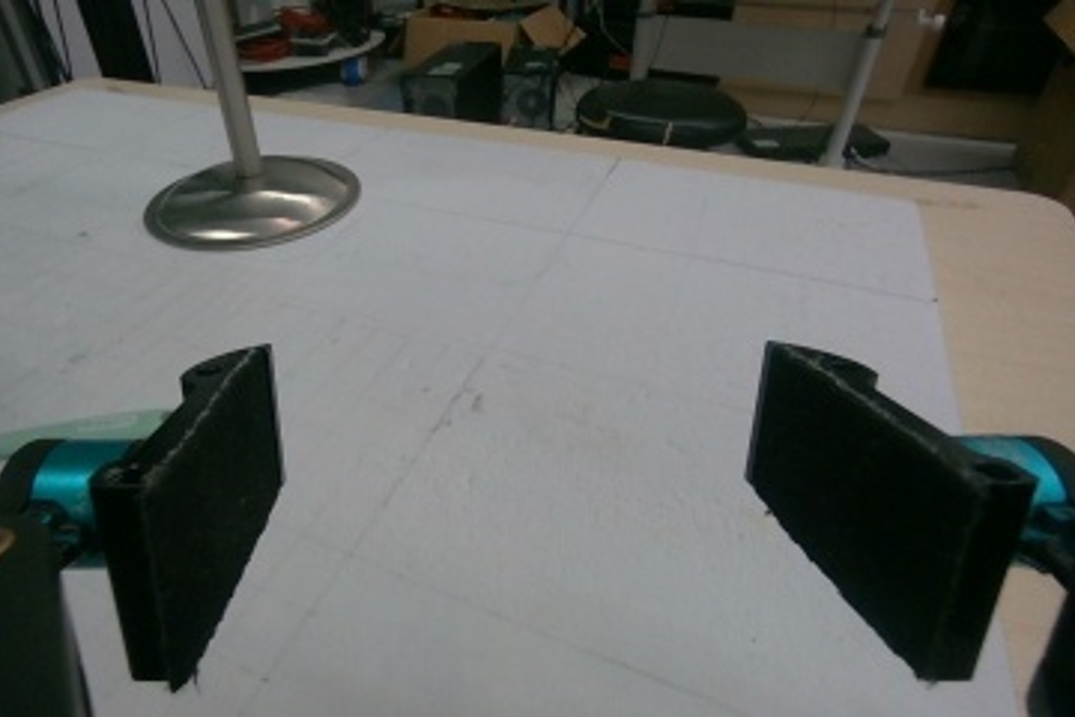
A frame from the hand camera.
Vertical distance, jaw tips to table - 11.7cm
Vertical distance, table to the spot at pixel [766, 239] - 0.0cm
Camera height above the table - 19.2cm
